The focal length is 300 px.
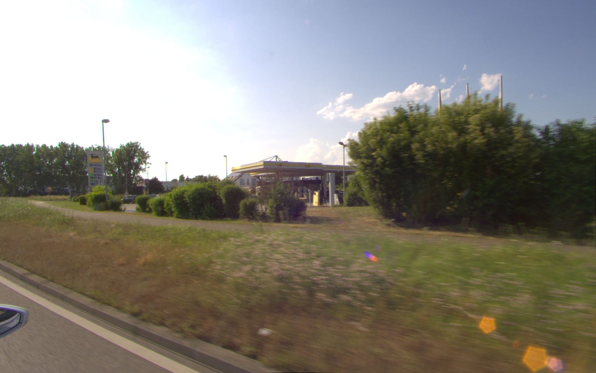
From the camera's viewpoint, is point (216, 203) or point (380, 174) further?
point (216, 203)

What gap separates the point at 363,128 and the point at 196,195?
950 cm

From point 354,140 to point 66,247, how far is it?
997cm

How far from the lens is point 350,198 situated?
22683 mm

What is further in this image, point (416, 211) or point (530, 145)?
point (416, 211)

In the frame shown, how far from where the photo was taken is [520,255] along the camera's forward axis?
5.31m

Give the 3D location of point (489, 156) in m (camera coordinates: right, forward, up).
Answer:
(5.34, 8.52, 0.96)

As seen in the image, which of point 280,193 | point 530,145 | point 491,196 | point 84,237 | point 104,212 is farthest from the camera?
point 104,212

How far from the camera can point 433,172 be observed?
30.3ft

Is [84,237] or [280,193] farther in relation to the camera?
[280,193]

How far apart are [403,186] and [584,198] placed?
4601mm

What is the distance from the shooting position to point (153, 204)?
19.7 metres

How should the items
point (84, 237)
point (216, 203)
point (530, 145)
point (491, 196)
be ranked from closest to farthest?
point (530, 145) < point (491, 196) < point (84, 237) < point (216, 203)

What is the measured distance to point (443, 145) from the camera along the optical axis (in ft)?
28.3

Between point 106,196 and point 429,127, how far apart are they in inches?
1142

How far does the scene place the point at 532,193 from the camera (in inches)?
384

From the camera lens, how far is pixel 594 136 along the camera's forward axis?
8261 millimetres

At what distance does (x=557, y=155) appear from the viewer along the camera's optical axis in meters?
8.23

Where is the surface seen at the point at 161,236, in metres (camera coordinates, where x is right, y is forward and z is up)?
(-4.08, 9.06, -1.26)

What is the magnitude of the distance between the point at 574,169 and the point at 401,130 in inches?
190

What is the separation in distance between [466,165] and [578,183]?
2.68 meters

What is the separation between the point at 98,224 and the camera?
13099 millimetres

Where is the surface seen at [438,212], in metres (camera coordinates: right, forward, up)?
(4.73, 10.32, -0.67)
